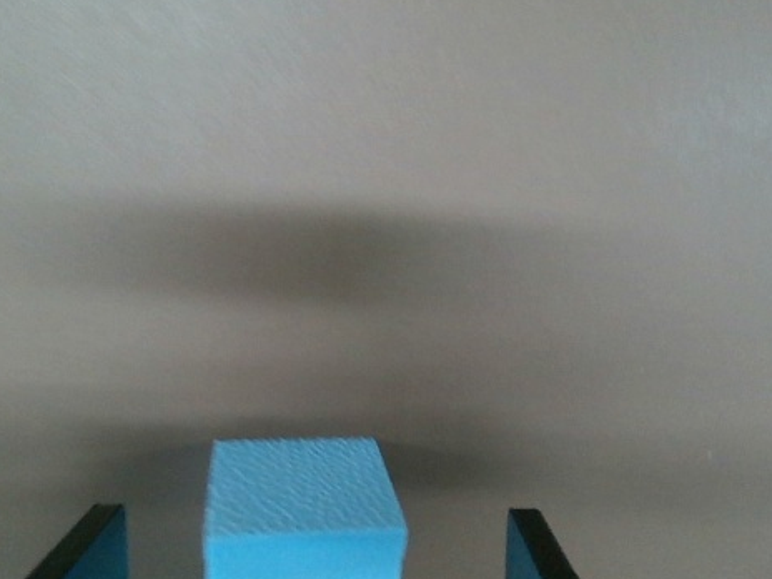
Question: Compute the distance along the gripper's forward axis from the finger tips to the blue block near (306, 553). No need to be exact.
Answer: Roughly 0.02 meters.

